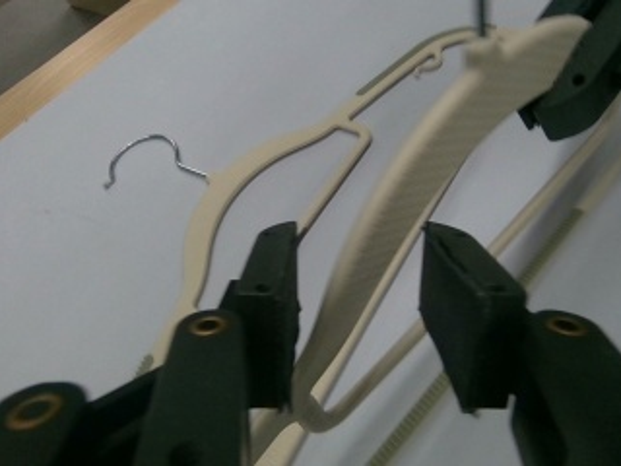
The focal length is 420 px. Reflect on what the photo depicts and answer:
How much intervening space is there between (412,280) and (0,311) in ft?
0.735

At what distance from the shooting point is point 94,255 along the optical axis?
245 millimetres

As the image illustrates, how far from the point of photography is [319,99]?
0.946ft

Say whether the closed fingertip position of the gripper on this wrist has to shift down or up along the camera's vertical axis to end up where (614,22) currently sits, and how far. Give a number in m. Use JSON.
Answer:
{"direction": "up", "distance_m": 0.068}

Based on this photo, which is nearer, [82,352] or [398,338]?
[398,338]

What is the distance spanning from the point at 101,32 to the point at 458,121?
17.32 inches

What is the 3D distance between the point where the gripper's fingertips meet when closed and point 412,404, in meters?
0.095

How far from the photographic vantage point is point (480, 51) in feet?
0.313

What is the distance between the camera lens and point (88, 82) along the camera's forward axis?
0.342 meters

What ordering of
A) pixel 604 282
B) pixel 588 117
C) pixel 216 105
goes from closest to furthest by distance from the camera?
pixel 588 117 → pixel 604 282 → pixel 216 105

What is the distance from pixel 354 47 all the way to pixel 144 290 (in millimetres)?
226

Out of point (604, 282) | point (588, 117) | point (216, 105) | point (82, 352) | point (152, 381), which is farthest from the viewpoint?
point (216, 105)

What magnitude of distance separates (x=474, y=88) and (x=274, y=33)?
281mm

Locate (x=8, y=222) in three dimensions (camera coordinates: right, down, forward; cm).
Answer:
(-19.3, -0.7, 27.1)

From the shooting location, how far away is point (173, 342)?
69 mm

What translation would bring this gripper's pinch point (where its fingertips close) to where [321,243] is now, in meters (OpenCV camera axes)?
(-0.006, -0.002, 0.112)

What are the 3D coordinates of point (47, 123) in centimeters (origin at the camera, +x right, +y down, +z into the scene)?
(-20.0, -8.3, 32.1)

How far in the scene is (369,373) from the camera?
18.2cm

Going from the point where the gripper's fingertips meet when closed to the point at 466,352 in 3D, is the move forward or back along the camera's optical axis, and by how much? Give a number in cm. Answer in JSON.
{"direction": "back", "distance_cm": 3.7}

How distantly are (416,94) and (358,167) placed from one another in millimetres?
73

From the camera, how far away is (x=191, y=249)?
0.773 feet

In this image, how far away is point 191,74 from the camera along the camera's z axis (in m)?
0.327

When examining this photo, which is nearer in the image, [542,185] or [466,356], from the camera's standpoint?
[466,356]

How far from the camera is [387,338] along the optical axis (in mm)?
192

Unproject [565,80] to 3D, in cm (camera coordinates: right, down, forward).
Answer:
(7.3, -4.4, 11.9)

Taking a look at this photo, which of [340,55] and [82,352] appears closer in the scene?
[82,352]

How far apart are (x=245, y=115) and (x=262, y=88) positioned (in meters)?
0.029
